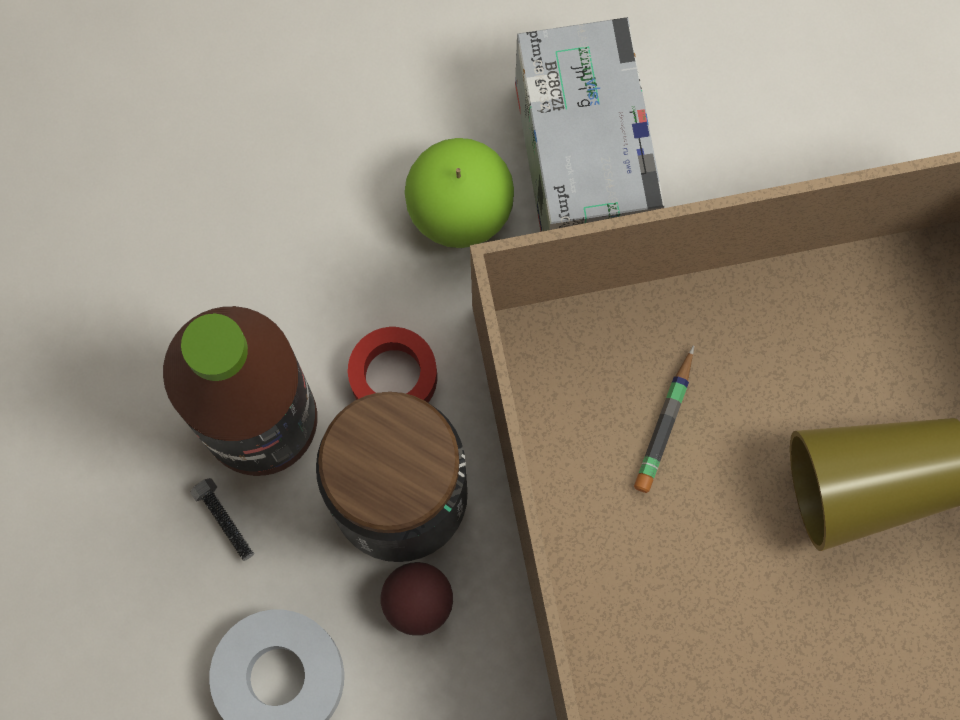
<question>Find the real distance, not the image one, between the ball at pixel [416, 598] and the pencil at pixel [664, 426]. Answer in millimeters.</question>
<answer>I get 172 mm.</answer>
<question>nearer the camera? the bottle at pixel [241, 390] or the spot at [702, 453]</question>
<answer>It looks like the bottle at pixel [241, 390] is nearer.</answer>
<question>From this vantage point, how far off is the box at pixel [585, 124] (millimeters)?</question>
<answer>Close to 967 mm.</answer>
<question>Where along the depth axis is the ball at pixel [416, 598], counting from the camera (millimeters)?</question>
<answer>That's 943 mm.</answer>
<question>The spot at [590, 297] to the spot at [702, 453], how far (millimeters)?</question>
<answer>That's roughly 111 mm.</answer>
